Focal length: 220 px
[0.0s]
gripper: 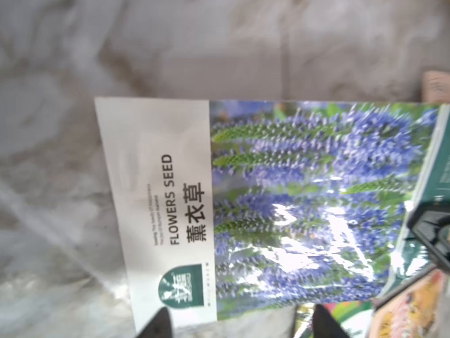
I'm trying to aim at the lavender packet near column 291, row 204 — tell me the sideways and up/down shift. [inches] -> Right 1.0 inches and up 1.2 inches
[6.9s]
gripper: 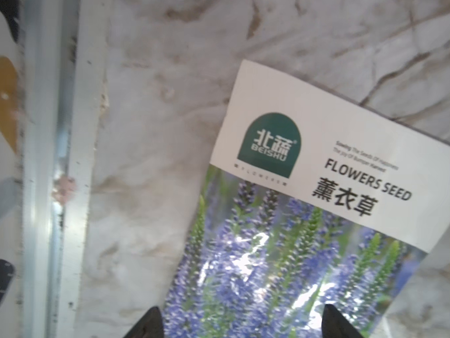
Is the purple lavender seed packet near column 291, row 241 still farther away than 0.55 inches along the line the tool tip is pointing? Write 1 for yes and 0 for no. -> 1
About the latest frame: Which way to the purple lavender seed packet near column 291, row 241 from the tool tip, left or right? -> Right
